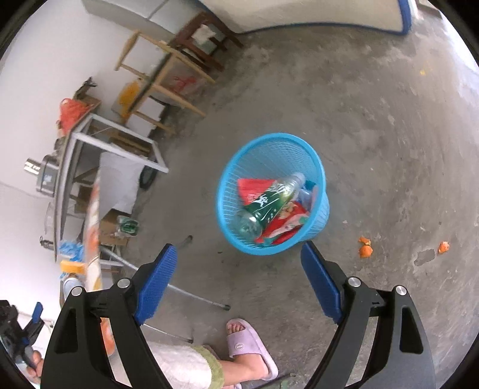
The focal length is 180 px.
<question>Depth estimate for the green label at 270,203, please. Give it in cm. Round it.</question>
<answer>38</answer>
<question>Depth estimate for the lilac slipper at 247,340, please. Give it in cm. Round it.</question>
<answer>44</answer>
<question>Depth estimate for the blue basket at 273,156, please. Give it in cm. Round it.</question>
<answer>41</answer>
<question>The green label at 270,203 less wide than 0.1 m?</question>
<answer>Yes.</answer>
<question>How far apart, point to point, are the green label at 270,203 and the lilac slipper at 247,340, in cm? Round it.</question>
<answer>44</answer>
